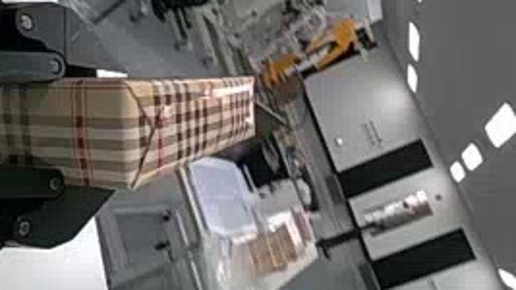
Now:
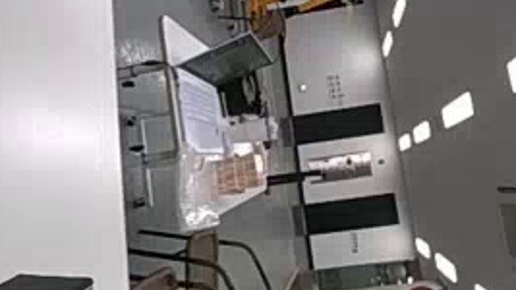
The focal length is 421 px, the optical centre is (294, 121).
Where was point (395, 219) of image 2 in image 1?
[470, 255]
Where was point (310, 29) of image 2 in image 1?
[332, 84]
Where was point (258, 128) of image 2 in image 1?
[289, 194]
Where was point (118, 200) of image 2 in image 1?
out of view
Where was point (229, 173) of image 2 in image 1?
[263, 251]
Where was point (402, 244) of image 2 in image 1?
[487, 281]
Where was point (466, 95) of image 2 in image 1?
[506, 107]
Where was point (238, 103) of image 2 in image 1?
[263, 173]
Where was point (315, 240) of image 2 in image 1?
out of view
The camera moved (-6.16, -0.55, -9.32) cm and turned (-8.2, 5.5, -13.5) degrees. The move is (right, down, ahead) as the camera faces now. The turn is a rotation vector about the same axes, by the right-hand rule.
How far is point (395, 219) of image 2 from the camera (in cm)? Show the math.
Match in image 1: (470, 255)
Lens distortion: small
Corrected for the turn = (470, 255) rotated by (8.2, -5.5, 13.5) degrees = (392, 218)
Disparity in x = 392 - 395 = -3 px, too small to triangulate
Estimated depth: about 886.7 cm
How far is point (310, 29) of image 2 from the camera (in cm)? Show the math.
Match in image 1: (332, 84)
Lens distortion: small
Corrected for the turn = (332, 84) rotated by (8.2, -5.5, 13.5) degrees = (307, 28)
Disparity in x = 307 - 310 = -3 px, too small to triangulate
Estimated depth: about 829.1 cm
